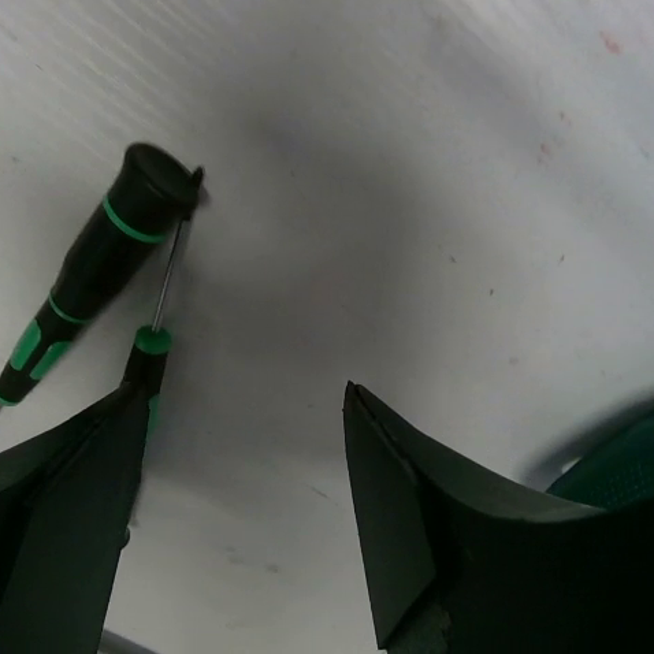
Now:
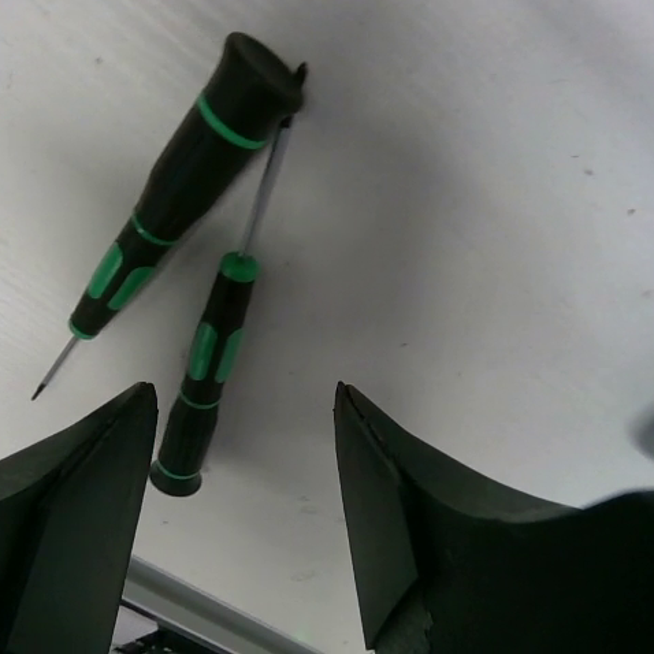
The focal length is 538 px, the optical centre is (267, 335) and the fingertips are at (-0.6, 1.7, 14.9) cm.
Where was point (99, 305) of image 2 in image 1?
[21, 375]
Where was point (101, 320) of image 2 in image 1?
[24, 389]
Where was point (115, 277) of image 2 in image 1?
[36, 350]
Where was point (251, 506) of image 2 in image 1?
[181, 558]
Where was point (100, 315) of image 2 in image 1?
[23, 384]
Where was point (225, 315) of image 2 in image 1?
[147, 376]
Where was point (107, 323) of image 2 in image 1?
[29, 391]
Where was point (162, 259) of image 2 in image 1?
[77, 335]
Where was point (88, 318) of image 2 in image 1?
[11, 386]
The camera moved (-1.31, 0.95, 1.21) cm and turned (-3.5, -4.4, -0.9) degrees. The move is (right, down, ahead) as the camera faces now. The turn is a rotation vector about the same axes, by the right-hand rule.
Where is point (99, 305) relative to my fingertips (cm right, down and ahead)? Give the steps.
In image 1: (21, 375)
Lens distortion: small
Without the rotation = (21, 375) rotated by (3.5, 4.4, 0.9) degrees = (70, 338)
Shift in y = 338 - 305 = 33 px
Pixels from centre = 338 - 335 = 3 px
Depth = (focal length * move down - pixels from centre * move ahead) / shift = (538 * 0.95 - 3 * 1.21) / 33 = (511.1 - 3.63) / 33 = 507.47 / 33 = 15.4 cm
Right of the camera = (x - centre x) * depth / focal length = (99 - 267) * 15.4 / 538 = -4.8 cm
Down from the camera = (y - centre y) * depth / focal length = (305 - 335) * 15.4 / 538 = -0.9 cm
From the fingertips = (right, down, depth) - fingertips = (-4.8, -0.9, 15.4) - (-0.6, 1.7, 14.9) = (-4.2, -2.6, 0.5) cm
Between the fingers? no
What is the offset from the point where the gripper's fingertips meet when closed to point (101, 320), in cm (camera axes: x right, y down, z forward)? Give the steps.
In image 1: (24, 389)
Lens distortion: small
Without the rotation = (24, 389) rotated by (3.5, 4.4, 0.9) degrees = (72, 351)
Shift in y = 351 - 320 = 31 px
Pixels from centre = 351 - 335 = 16 px
Depth = (focal length * move down - pixels from centre * move ahead) / shift = (538 * 0.95 - 16 * 1.21) / 31 = (511.1 - 19.36) / 31 = 491.74 / 31 = 15.9 cm
Right of the camera = (x - centre x) * depth / focal length = (101 - 267) * 15.9 / 538 = -4.9 cm
Down from the camera = (y - centre y) * depth / focal length = (320 - 335) * 15.9 / 538 = -0.4 cm
From the fingertips = (right, down, depth) - fingertips = (-4.9, -0.4, 15.9) - (-0.6, 1.7, 14.9) = (-4.3, -2.1, 1.0) cm
Between the fingers? no
